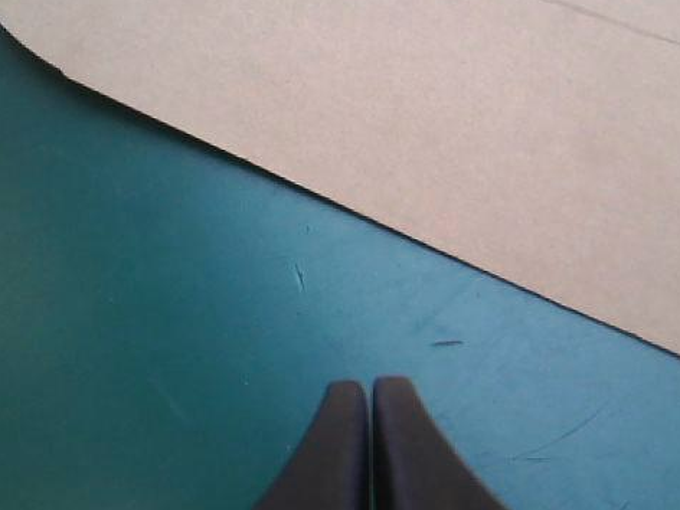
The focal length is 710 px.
Can you tell how far point [562, 185] is from the camera?
23.2 cm.
The box @ [481, 78]: less than 20 cm from camera? (Y/N)
N.
how far is it the box @ [481, 78] to point [362, 221]
6.7 cm.
Point [558, 124] — depth?
23.9 cm.
Point [653, 169] or point [453, 497]: which one is nearer the camera?
Point [453, 497].
Point [656, 349] or point [353, 20], farther from camera?
Point [353, 20].
Tell me if point [362, 221] is nearer to the camera than 30 cm. (Y/N)
Y.
Roughly how far is point [453, 497] from point [558, 124] in the actual scene?
18.4 cm.
